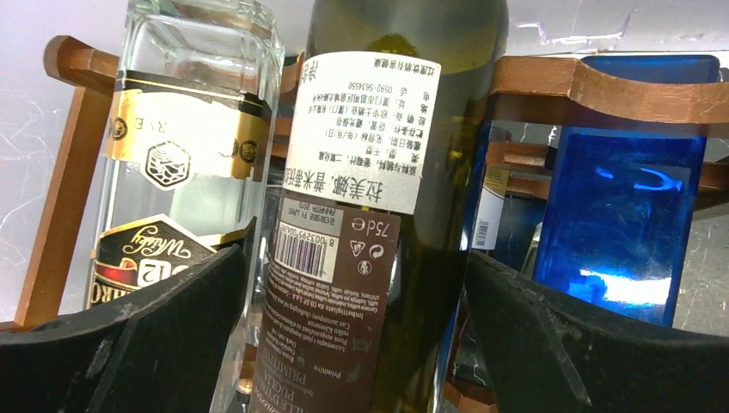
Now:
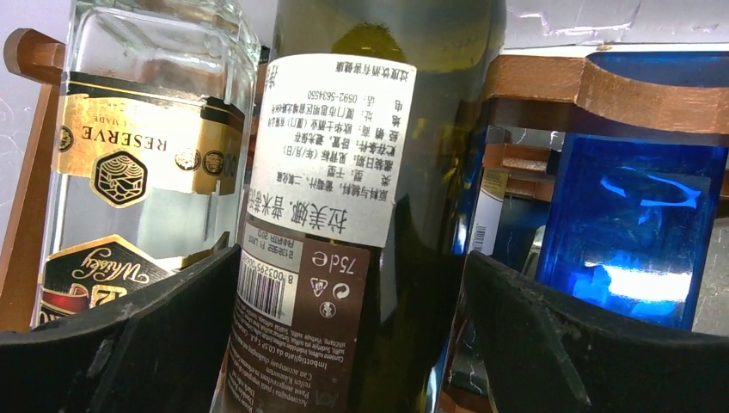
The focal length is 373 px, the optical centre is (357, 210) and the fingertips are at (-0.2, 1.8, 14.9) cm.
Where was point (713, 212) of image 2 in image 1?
[692, 202]
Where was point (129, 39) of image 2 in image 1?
[170, 42]
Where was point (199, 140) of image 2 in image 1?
[237, 130]
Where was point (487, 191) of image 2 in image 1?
[489, 188]
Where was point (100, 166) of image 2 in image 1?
[150, 153]
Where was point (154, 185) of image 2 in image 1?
[196, 170]
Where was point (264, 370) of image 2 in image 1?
[305, 323]
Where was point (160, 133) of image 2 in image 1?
[203, 124]
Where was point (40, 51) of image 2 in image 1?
[77, 56]
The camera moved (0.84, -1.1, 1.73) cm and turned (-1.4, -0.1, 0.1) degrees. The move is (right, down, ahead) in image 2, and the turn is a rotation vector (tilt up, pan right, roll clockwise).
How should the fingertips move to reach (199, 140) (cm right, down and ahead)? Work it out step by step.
Same point in image 1: (237, 130)
Lens distortion: small
With the camera's turn undone = (237, 130) rotated by (1.4, 0.1, -0.1) degrees = (237, 121)
Disparity in x = 237 − 199 = 38 px
Pixels from centre = 237 − 357 = -120 px
Depth = (focal length × move right − pixels from centre × move ahead) / disparity = (373 × 0.84 − (-120) × 1.73) / 38 = (313.32 − (-207.6)) / 38 = 520.92 / 38 = 13.7 cm
Right of the camera = (x − centre x) × depth / focal length = (199 − 357) × 13.7 / 373 = -5.8 cm
Down from the camera = (y − centre y) × depth / focal length = (140 − 210) × 13.7 / 373 = -2.6 cm
From the fingertips = (right, down, depth) − fingertips = (-5.8, -2.6, 13.7) − (-0.2, 1.8, 14.9) = (-5.6, -4.4, -1.2) cm
Between the fingers? no
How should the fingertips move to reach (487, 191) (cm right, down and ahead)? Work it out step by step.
Same point in image 1: (489, 188)
Lens distortion: small
With the camera's turn undone = (489, 188) rotated by (1.4, 0.1, -0.1) degrees = (490, 179)
Disparity in y = 179 − 191 = -12 px
Pixels from centre = 179 − 210 = -31 px
Depth = (focal length × move down − pixels from centre × move ahead) / disparity = (373 × (-1.1) − (-31) × 1.73) / (-12) = (-410.3 − (-53.63)) / (-12) = -356.67 / (-12) = 29.7 cm
Right of the camera = (x − centre x) × depth / focal length = (487 − 357) × 29.7 / 373 = 10.4 cm
Down from the camera = (y − centre y) × depth / focal length = (191 − 210) × 29.7 / 373 = -1.5 cm
From the fingertips = (right, down, depth) − fingertips = (10.4, -1.5, 29.7) − (-0.2, 1.8, 14.9) = (10.6, -3.3, 14.8) cm
Between the fingers? no
